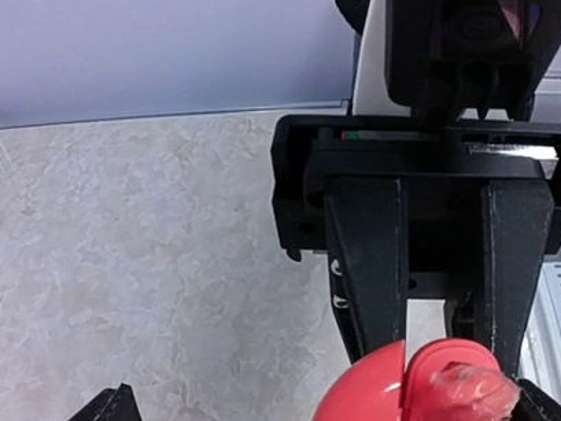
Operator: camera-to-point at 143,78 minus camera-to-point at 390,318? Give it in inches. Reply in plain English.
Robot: Subtracting the depth of the point at 390,318 from that of the point at 143,78 gives 22.7 inches.
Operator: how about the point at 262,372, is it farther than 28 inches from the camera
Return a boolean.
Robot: False
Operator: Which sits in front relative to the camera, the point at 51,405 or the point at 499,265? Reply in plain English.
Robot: Between the point at 51,405 and the point at 499,265, the one more in the foreground is the point at 499,265.
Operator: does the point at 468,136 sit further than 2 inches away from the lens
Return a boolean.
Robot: True
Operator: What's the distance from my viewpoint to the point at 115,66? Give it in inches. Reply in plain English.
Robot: The point at 115,66 lies at roughly 26.6 inches from the camera.
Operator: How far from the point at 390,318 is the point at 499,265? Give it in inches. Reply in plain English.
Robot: The actual distance between the point at 499,265 and the point at 390,318 is close to 1.2 inches.
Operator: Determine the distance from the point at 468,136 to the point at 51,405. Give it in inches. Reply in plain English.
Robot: The segment joining the point at 468,136 and the point at 51,405 has a length of 15.3 inches.
